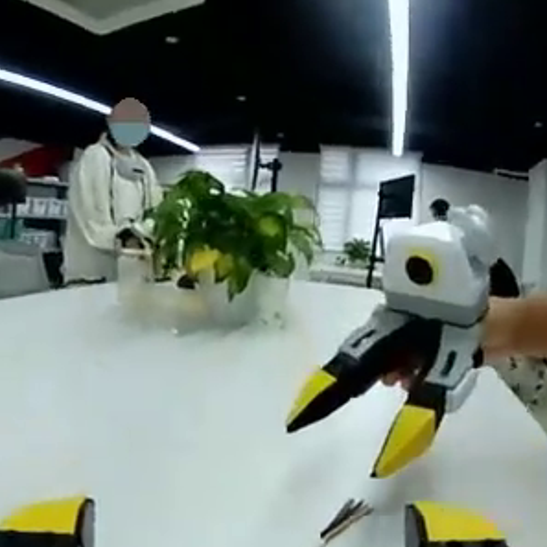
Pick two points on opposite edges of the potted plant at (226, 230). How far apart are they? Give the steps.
True span ≈ 30.1 cm
Endpoints: (170, 190), (288, 276)
Span in the image = √((288 - 170)² + (276 - 190)²) = 146 px
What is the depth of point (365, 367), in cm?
26.6
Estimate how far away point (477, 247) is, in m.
0.23
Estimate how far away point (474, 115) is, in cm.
344.6
